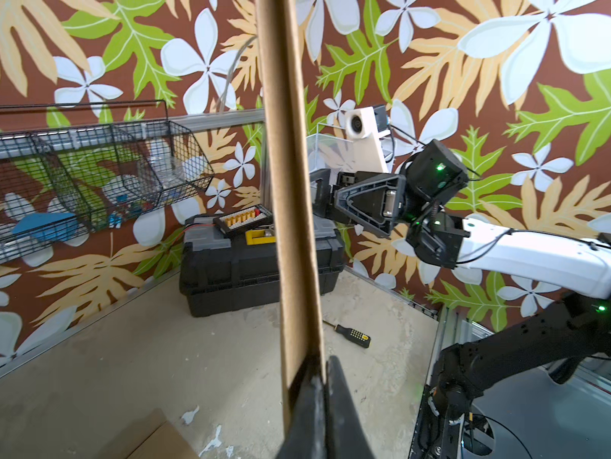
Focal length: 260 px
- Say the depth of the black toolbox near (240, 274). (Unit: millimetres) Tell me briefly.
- Looks like 623 millimeters.
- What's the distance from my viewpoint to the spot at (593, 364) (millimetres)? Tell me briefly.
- It's roughly 646 millimeters from the lens.
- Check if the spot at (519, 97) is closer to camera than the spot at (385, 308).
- yes
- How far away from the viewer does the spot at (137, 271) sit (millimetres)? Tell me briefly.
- I'd say 734 millimeters.
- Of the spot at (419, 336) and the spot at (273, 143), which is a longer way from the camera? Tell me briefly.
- The spot at (419, 336) lies farther out.
